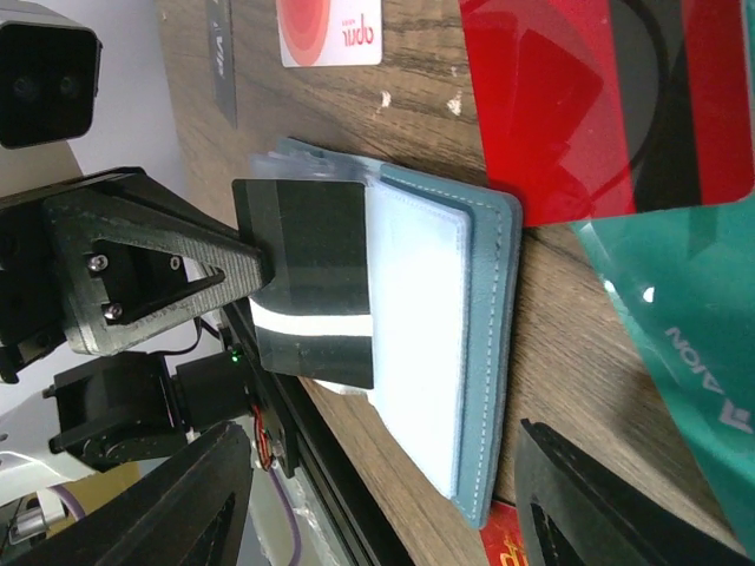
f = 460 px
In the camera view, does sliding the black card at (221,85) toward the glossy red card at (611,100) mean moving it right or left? Right.
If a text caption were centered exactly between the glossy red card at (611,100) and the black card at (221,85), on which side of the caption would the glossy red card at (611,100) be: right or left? Right.
